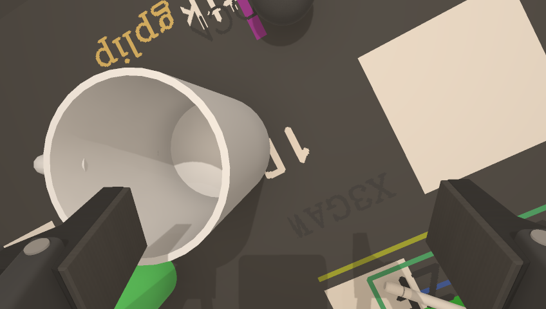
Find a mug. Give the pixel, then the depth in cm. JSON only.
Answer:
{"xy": [154, 154], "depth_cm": 20.8}

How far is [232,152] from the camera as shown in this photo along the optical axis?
0.399 ft

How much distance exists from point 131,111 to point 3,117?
172 millimetres

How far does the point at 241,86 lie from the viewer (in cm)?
22.5

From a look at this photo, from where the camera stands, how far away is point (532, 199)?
20.6 centimetres

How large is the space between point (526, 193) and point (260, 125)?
0.612 ft

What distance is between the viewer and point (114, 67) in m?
0.24

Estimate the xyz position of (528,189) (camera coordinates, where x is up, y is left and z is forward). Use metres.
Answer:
(-0.024, -0.173, 0.206)

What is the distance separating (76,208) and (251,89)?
0.14 m

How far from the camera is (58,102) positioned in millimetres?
245

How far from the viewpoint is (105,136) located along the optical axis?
0.15m

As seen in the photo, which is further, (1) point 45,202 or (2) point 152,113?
(1) point 45,202

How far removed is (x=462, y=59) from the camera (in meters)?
0.20

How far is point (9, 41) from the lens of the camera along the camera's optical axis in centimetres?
24.5

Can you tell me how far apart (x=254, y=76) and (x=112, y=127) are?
10.4 centimetres

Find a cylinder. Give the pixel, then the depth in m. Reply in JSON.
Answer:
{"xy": [149, 286], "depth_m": 0.209}

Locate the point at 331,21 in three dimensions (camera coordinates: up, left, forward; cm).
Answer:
(9.3, -4.1, 21.3)

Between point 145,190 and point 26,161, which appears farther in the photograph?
point 26,161
